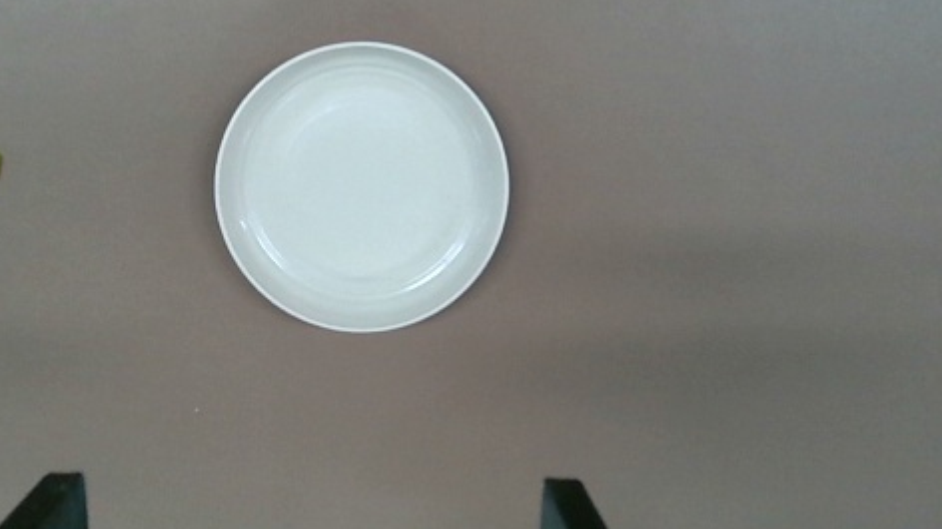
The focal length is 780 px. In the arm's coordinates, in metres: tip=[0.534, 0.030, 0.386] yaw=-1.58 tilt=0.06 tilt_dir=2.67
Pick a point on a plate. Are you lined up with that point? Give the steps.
Plate: at (360, 160)
Going straight down, the gripper lands at: (365, 207)
Error right in the picture ≈ -0.003 m
Error up in the picture ≈ 0.033 m
Picture right, in the arm's axes = (cos(yaw), sin(yaw)) = (cos(-1.58), sin(-1.58)) = (-0.009, -1.000)
Picture up, in the arm's axes = (-sin(yaw), cos(yaw)) = (1.000, -0.009)
Move = error right × picture right + error up × picture up = -0.003 × (-0.009, -1.000) + 0.033 × (1.000, -0.009) = (0.033, 0.003) m
Target = tip + move = (0.534, 0.030) + (0.033, 0.003) = (0.567, 0.033) m
Length of the move = √(0.033² + 0.003²) = 0.033 m
Lined up (within 0.02 m)? 0.033 ≥ 0.02, so no
